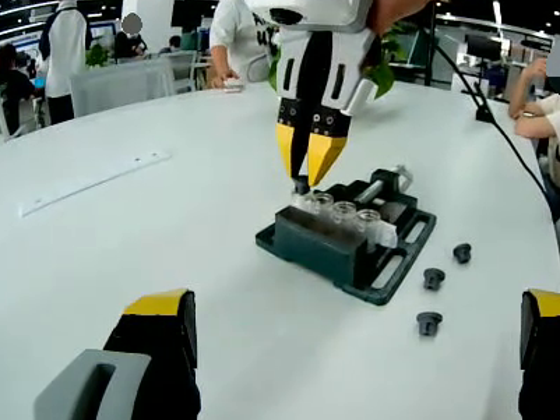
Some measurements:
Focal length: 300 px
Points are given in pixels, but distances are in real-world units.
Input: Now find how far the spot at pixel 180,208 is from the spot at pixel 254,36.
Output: 1298mm
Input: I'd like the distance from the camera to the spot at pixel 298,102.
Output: 228mm
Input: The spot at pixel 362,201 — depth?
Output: 278mm
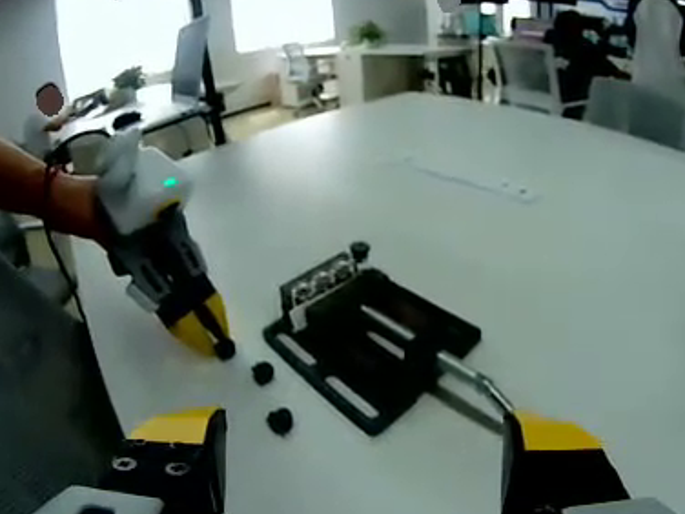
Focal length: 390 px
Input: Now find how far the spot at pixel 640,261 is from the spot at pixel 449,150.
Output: 456mm
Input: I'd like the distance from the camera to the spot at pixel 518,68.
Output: 1766mm
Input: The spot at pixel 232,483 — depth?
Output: 231mm
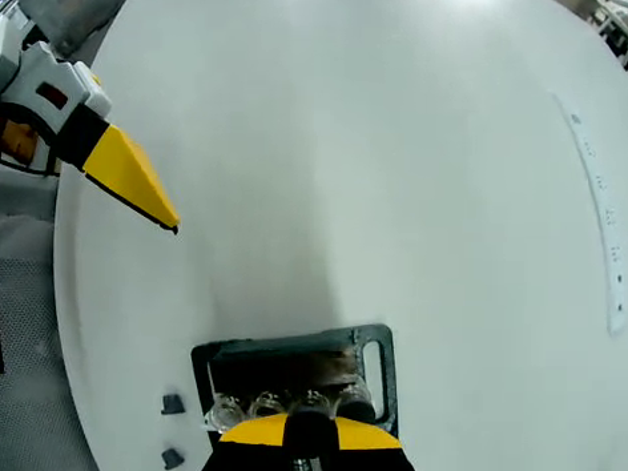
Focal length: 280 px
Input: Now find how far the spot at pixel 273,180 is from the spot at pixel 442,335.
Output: 163mm
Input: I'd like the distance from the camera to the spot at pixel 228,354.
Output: 139mm
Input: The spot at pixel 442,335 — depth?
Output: 177mm
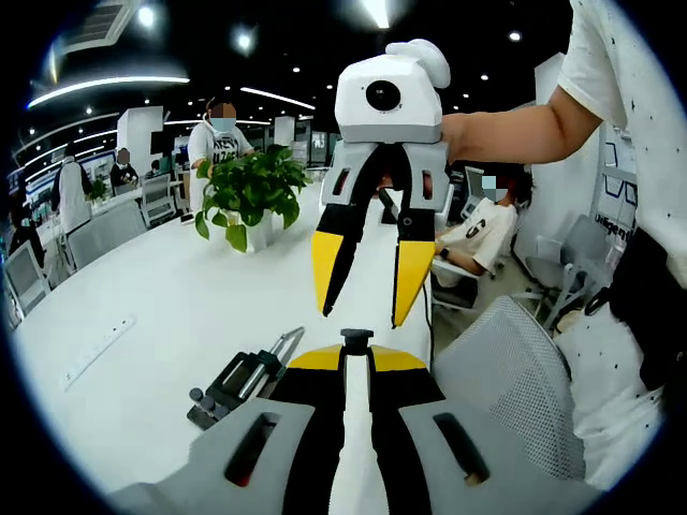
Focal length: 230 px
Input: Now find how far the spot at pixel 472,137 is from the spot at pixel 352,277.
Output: 417mm
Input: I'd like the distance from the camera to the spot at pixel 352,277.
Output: 551mm
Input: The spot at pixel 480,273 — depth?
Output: 893mm
